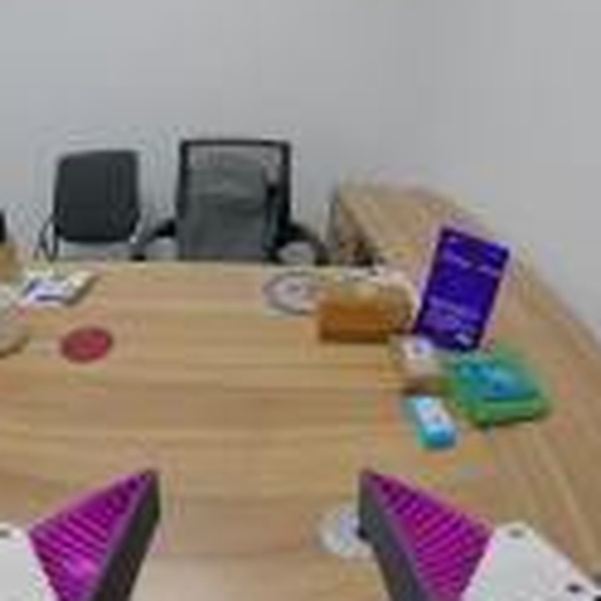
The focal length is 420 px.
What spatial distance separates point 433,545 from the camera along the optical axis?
0.332ft

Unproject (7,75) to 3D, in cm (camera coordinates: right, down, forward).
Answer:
(-136.0, -111.1, 143.1)

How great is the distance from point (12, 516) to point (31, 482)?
5.3 cm

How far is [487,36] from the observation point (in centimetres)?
115.8

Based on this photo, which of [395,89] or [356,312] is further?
[395,89]

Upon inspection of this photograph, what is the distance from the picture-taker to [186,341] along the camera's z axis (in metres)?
0.647

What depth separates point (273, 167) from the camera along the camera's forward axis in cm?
153.0

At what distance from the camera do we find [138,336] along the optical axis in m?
0.642

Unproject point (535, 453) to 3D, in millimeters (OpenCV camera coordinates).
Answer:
(331, 205, 493)

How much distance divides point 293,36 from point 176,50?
508 millimetres

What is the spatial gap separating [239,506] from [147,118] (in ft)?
5.788

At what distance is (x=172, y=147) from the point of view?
1.779m

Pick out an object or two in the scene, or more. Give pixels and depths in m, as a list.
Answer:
- purple upright sign (462, 278): 0.652 m
- brown box (361, 312): 0.659 m
- small white cup (2, 327): 0.531 m
- long wooden table (181, 433): 0.482 m
- teal box (487, 390): 0.554 m

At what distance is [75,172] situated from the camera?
1.517 m

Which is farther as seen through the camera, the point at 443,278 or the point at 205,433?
the point at 443,278

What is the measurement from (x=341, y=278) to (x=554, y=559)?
0.812 meters

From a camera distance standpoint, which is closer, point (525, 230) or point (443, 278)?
point (443, 278)

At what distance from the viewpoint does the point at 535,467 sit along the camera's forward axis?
0.471m
